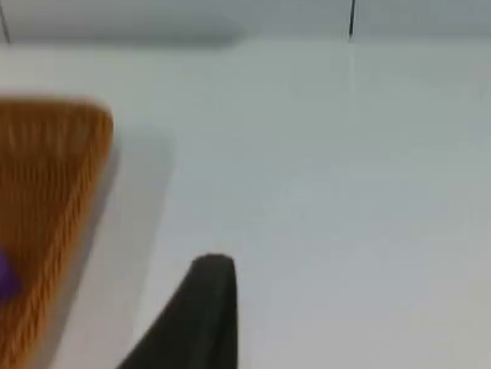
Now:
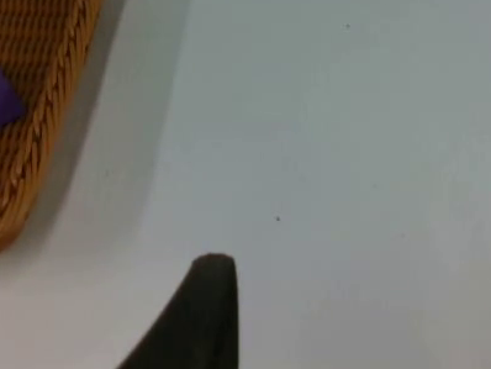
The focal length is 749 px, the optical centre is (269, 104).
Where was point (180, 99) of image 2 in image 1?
[156, 276]
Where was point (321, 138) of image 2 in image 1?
[277, 309]
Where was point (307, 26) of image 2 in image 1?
[266, 211]
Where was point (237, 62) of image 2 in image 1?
[206, 242]
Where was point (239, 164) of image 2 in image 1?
hidden
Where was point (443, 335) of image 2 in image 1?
out of view
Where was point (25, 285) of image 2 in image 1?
out of view
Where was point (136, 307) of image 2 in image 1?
out of view
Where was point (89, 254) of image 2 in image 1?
out of view
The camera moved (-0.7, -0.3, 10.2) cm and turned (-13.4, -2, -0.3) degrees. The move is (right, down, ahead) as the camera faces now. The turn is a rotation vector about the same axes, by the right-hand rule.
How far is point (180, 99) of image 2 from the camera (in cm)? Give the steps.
Same point in image 1: (156, 276)
Lens distortion: small
Without the rotation = (156, 276) rotated by (13.4, 2, 0.3) degrees = (185, 97)
Parallax in x = 185 - 180 = 5 px, too small to triangulate
Depth by eye: about 50.9 cm
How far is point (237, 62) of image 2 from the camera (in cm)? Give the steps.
Same point in image 1: (206, 242)
Lens distortion: small
Without the rotation = (206, 242) rotated by (13.4, 2, 0.3) degrees = (233, 65)
Parallax in x = 233 - 237 = -4 px, too small to triangulate
Depth by eye: about 53.0 cm
